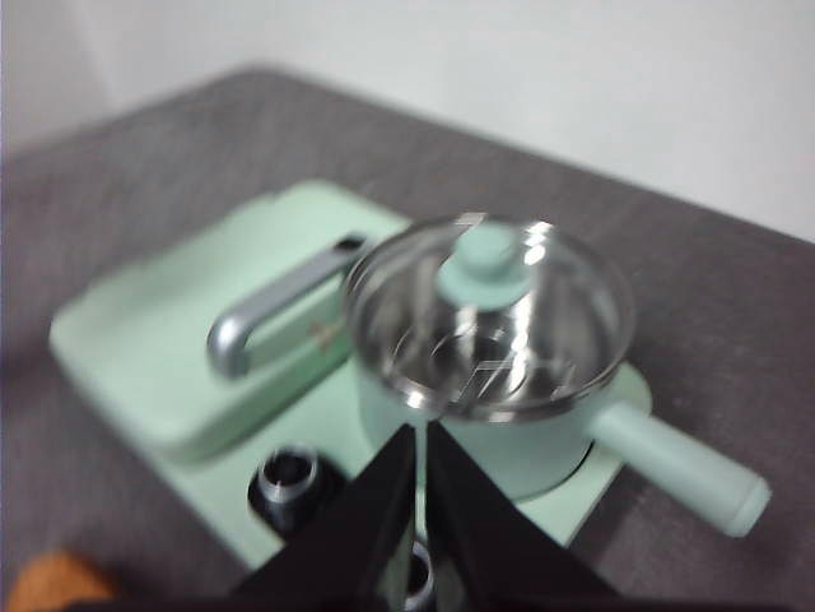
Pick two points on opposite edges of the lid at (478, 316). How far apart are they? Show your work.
Actual span ≈ 15.4 cm
Edges: (347, 297), (629, 338)
Span in pixels = √((629 − 347)² + (338 − 297)²) = 285 px
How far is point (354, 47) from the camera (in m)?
0.870
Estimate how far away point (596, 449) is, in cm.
35.5
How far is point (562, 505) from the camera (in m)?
0.329
